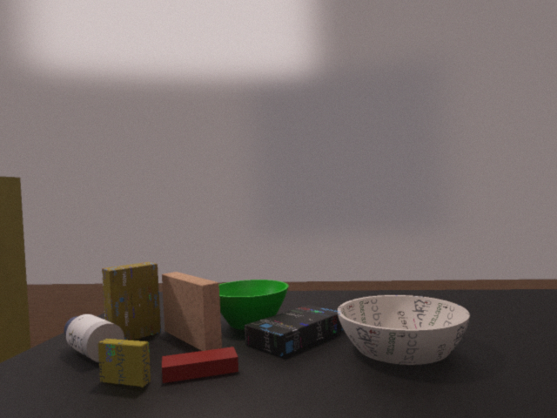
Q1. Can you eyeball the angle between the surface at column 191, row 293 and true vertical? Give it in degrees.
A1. 0 deg

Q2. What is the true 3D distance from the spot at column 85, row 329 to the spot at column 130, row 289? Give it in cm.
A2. 8.3 centimeters

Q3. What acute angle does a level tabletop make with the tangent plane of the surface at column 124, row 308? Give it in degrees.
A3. 90 deg

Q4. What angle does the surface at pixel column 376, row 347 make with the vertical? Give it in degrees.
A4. 29 deg

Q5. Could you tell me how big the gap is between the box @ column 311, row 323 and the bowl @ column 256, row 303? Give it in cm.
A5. 1.6 centimeters

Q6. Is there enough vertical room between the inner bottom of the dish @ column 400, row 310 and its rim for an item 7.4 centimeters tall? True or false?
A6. false

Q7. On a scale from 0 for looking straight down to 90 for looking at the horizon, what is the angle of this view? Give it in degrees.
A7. 88 deg

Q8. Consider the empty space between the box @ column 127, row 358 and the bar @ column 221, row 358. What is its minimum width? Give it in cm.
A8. 1.2 centimeters

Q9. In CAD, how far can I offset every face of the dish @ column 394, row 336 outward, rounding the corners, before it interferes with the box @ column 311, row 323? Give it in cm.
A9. 2.1 centimeters

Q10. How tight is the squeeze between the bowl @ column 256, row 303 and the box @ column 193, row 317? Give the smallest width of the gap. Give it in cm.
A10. 2.7 centimeters

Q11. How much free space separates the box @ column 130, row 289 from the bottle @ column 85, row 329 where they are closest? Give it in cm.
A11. 0.7 centimeters

